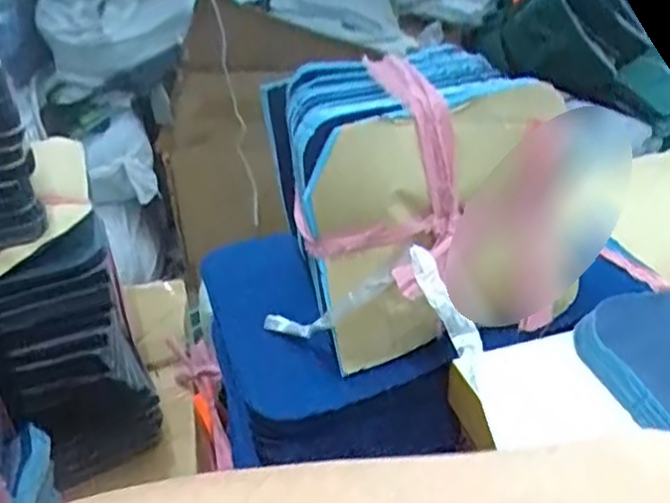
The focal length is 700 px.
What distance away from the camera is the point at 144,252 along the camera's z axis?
1.636m

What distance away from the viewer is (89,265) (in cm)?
59.5

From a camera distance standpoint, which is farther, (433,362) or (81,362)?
(81,362)

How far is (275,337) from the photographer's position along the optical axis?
0.518m

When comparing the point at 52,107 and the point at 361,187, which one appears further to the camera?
the point at 52,107

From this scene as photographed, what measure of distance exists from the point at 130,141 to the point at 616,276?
1.213 meters

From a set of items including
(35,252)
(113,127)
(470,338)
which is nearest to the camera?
(470,338)

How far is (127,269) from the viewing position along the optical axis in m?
1.653

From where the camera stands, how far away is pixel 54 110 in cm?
132.2

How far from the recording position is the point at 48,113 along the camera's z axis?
1.338 m

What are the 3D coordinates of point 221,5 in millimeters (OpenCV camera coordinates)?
(-212, -459, 1315)

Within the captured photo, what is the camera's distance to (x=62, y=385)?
0.639 metres

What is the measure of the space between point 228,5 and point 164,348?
0.772m

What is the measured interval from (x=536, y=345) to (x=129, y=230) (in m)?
1.308

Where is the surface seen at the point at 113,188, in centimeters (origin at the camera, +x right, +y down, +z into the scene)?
(-53.1, -15.1, 169.1)

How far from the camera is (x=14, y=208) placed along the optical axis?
1.967 ft

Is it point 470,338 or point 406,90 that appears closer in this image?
point 470,338

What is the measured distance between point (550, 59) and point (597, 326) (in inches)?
53.66

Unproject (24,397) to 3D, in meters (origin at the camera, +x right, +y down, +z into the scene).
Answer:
(-0.281, 0.132, 0.637)

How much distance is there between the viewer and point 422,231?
1.410 ft

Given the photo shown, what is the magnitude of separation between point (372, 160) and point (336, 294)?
86 mm

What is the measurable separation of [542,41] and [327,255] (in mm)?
1399

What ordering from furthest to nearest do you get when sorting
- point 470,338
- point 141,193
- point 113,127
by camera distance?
1. point 141,193
2. point 113,127
3. point 470,338
